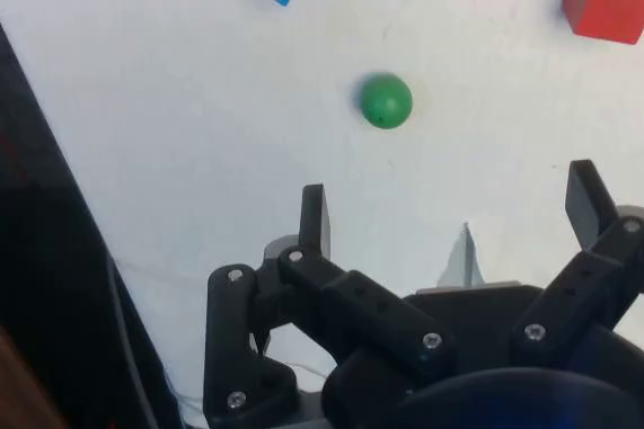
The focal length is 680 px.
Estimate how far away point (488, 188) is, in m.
0.663
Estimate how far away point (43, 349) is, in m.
1.521
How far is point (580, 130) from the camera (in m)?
0.615
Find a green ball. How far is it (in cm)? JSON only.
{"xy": [387, 101], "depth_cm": 55.5}
